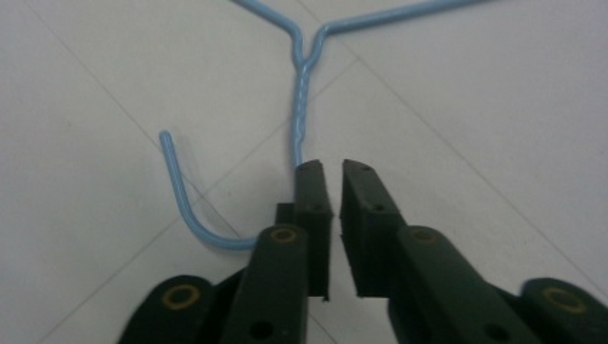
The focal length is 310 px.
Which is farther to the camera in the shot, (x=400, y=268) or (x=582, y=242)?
(x=582, y=242)

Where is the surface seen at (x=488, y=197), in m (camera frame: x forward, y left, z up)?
(0.134, -0.080, -0.011)

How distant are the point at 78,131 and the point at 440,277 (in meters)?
0.145

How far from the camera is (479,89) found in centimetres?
14.3

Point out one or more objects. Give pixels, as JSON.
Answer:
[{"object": "hanger", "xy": [301, 92]}]

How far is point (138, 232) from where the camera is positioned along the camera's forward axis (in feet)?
0.408

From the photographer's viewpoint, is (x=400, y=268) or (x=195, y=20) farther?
(x=195, y=20)

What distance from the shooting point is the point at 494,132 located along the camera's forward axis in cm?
14.0

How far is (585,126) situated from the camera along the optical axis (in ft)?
0.467

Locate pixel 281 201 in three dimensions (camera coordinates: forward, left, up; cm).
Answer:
(13.0, 0.9, -1.2)

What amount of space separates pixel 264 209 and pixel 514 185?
0.109m

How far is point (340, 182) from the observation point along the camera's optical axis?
0.433ft

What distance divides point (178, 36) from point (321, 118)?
7.5 cm

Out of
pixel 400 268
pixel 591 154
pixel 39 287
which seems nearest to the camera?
pixel 400 268

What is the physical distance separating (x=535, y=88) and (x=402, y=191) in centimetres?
8.2

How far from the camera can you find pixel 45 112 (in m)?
0.131

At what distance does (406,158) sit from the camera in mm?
136

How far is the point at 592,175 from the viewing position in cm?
13.8
